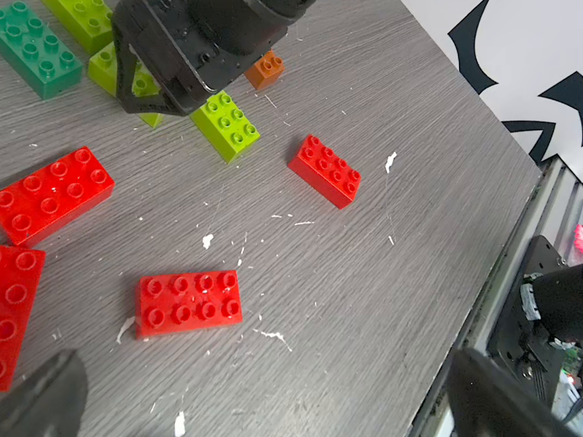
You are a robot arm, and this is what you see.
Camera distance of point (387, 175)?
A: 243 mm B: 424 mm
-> B: 424 mm
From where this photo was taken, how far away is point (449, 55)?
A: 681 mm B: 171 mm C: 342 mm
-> A: 681 mm
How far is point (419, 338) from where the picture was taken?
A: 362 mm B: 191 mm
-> A: 362 mm
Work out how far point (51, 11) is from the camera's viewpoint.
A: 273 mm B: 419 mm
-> A: 273 mm
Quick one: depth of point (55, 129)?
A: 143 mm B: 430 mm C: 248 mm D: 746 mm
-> C: 248 mm
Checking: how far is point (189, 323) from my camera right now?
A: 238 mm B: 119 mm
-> A: 238 mm
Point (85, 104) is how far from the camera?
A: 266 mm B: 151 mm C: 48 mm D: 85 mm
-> A: 266 mm
